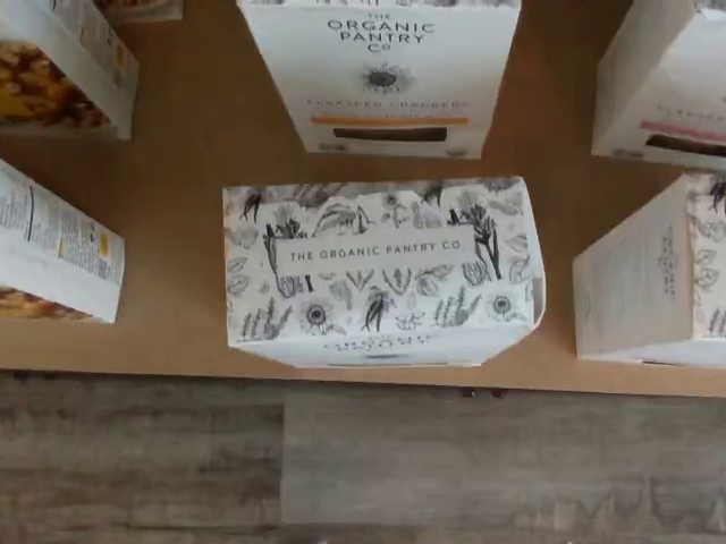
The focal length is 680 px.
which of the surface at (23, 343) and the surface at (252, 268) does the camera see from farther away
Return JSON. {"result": "surface at (23, 343)"}
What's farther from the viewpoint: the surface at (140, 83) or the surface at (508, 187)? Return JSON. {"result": "surface at (140, 83)"}
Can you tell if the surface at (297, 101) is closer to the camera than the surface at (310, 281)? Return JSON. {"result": false}
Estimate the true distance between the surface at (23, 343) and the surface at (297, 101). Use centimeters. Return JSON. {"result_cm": 24.6}
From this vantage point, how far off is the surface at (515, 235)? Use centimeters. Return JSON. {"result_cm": 25.7}
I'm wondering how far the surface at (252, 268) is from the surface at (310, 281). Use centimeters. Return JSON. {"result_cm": 2.4}
